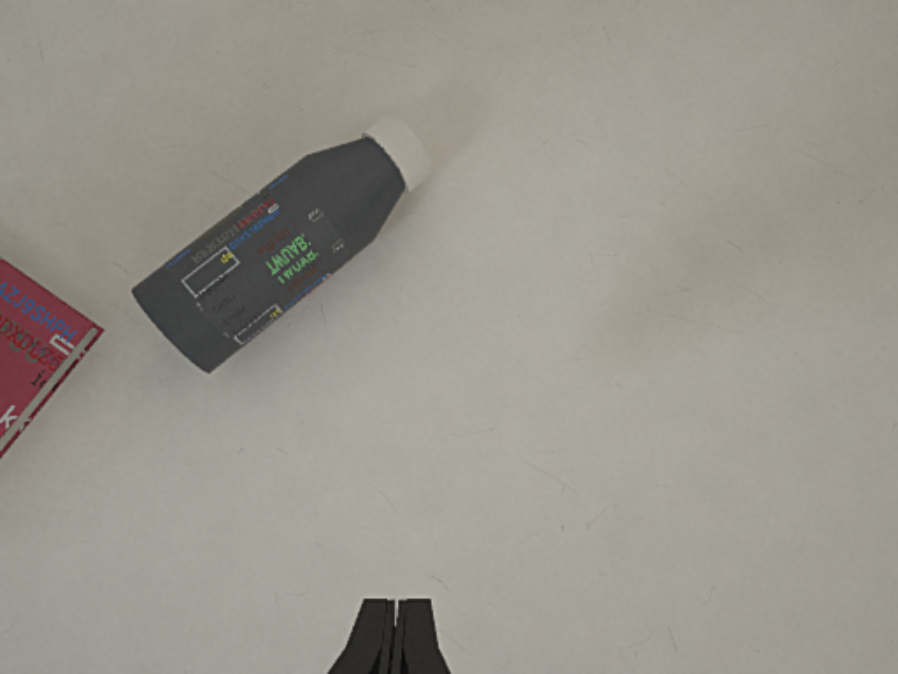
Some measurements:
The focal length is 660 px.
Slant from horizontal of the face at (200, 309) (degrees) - 26°
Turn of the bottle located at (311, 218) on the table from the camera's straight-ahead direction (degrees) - 48°
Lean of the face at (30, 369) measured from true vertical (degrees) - 90°
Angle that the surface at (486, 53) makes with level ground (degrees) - 0°
